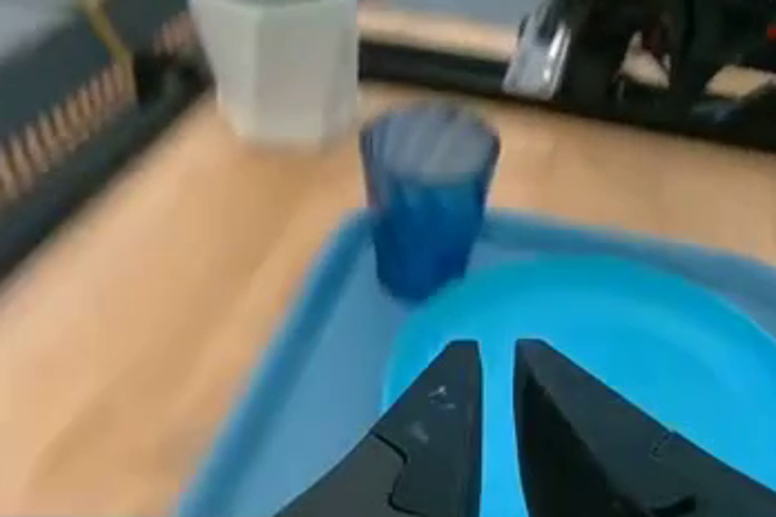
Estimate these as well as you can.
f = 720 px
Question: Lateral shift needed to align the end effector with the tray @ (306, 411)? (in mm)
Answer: 85 mm to the left

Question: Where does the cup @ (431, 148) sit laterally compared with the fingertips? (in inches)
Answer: 0.5 in to the left

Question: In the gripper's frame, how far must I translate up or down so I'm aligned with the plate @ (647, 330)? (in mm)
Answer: 150 mm down

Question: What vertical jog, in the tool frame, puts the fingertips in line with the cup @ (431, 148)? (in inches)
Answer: 1.4 in down

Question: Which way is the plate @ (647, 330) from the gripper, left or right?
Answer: right

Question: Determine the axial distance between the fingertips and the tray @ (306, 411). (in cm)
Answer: 27.0 cm

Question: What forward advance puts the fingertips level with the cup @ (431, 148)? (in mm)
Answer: 357 mm

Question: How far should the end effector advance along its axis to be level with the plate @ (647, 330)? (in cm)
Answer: 33.1 cm

